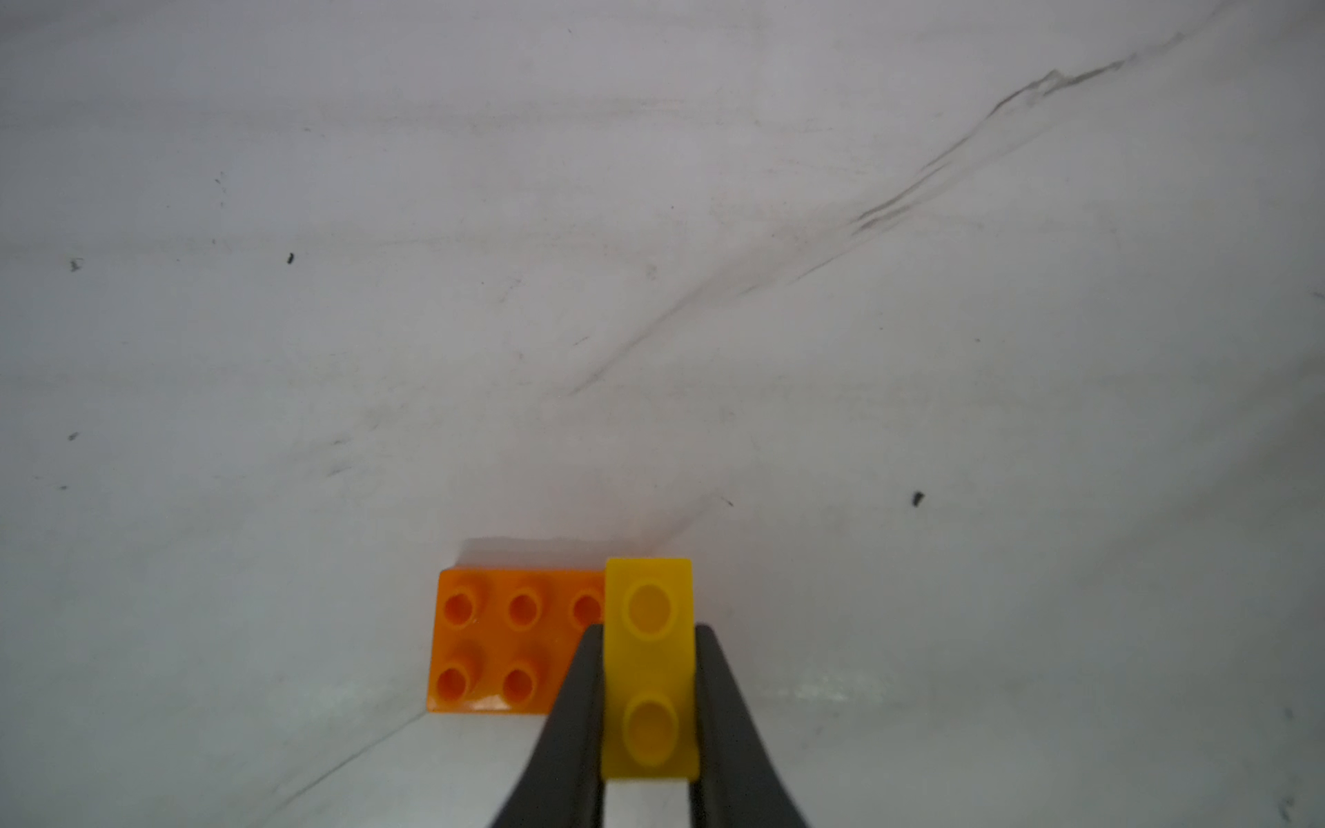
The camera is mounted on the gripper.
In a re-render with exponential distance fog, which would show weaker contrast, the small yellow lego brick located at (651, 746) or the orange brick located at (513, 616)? The orange brick.
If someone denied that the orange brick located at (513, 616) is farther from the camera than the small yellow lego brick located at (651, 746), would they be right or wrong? Wrong.
